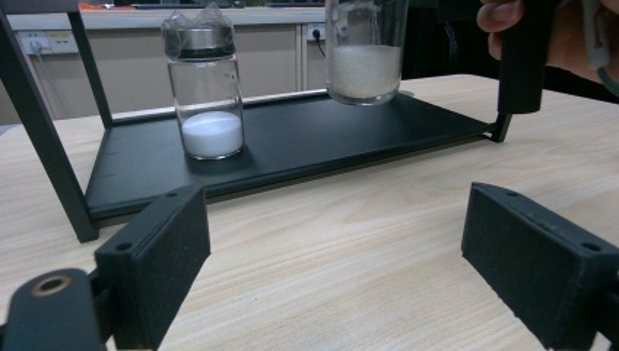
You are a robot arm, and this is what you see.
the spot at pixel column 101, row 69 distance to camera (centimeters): 136.3
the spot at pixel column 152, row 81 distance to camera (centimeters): 146.2
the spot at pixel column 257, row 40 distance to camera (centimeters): 156.1
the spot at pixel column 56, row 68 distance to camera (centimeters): 129.6
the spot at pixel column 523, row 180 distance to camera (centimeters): 26.8
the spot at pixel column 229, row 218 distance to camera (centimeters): 22.2
